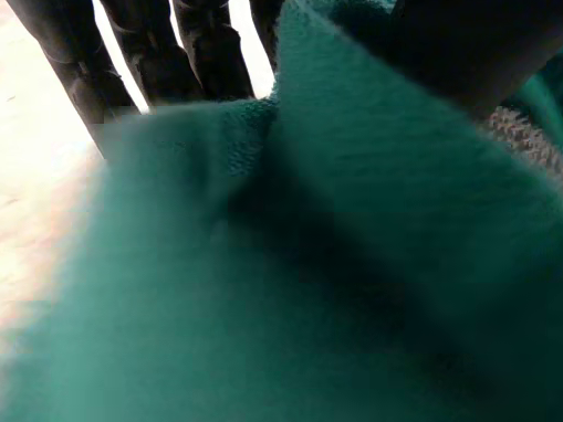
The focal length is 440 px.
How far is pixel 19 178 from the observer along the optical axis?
0.639 m

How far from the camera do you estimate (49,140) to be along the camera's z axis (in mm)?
677

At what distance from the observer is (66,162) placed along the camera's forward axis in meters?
0.660

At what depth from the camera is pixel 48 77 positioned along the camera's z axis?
74.2cm

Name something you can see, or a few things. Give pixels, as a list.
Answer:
- teal cloth [352,283]

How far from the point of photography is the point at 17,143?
669mm

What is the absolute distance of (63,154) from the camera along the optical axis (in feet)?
2.188

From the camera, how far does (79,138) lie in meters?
0.686

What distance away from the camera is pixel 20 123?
0.688 m
